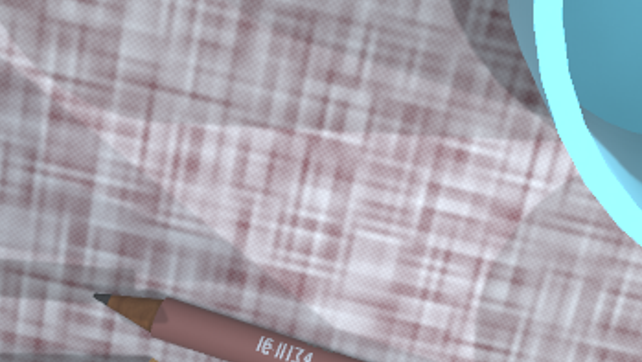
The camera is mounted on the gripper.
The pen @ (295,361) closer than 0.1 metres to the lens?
no
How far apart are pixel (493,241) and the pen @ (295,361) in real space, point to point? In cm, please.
5 centimetres
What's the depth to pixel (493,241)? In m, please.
0.18 metres
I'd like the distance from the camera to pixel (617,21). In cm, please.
16 centimetres
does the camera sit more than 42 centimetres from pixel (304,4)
no
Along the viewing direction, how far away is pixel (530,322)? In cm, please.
19 centimetres
